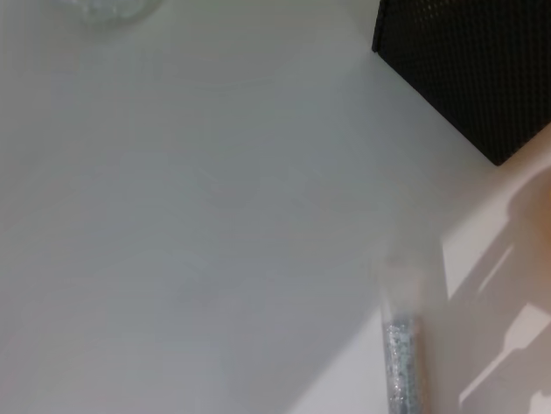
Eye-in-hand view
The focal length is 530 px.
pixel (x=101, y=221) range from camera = 21.5 centimetres
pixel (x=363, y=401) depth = 19.2 centimetres
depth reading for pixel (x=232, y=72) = 22.5 centimetres
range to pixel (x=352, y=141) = 21.4 centimetres
